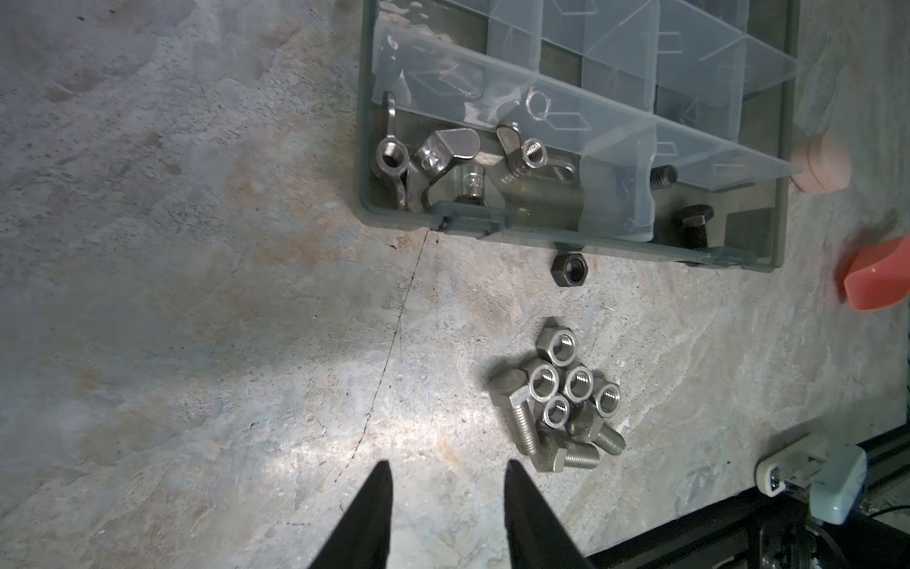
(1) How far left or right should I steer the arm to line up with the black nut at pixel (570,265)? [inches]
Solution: right 3.4 inches
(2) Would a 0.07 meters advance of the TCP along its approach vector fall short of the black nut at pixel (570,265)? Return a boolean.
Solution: true
